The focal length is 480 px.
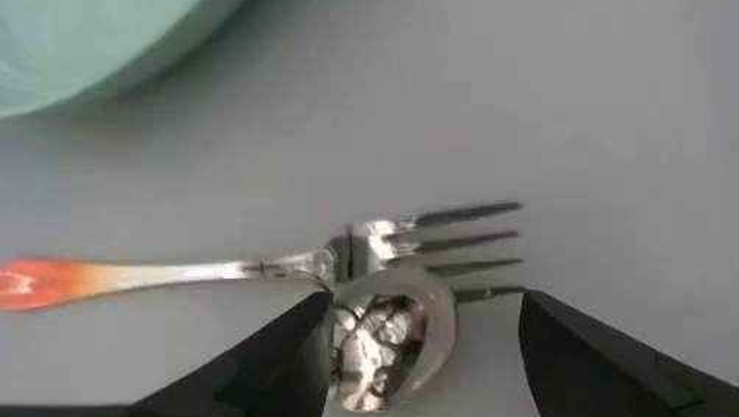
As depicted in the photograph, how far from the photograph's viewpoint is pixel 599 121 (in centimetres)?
12.5

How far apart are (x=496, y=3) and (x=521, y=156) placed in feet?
0.154

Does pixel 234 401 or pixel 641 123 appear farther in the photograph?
pixel 641 123

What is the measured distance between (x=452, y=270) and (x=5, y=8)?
0.226 metres

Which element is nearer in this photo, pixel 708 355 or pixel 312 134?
pixel 708 355

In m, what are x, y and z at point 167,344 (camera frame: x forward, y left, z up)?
(0.162, 0.069, -0.046)

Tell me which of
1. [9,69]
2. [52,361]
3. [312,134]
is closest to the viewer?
[312,134]

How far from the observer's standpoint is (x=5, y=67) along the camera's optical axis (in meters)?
0.204

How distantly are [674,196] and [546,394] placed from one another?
0.063 meters

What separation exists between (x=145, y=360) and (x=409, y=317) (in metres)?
0.101

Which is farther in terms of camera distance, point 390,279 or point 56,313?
point 56,313

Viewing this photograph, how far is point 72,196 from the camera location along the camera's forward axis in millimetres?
190

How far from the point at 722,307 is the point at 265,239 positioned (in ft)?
0.414

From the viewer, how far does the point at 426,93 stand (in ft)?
0.471

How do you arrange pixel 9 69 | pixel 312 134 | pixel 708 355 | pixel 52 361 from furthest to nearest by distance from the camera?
pixel 9 69
pixel 52 361
pixel 312 134
pixel 708 355

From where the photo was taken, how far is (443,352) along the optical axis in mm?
121

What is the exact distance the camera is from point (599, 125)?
0.124 m

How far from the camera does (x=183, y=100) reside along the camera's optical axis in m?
0.177

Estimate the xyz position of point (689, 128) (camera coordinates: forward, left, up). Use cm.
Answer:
(11.7, -8.0, 2.0)

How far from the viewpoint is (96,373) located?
171mm

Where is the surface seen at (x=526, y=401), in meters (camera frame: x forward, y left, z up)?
(0.119, -0.040, -0.050)

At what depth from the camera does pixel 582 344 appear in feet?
0.248

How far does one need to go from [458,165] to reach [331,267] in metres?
0.047
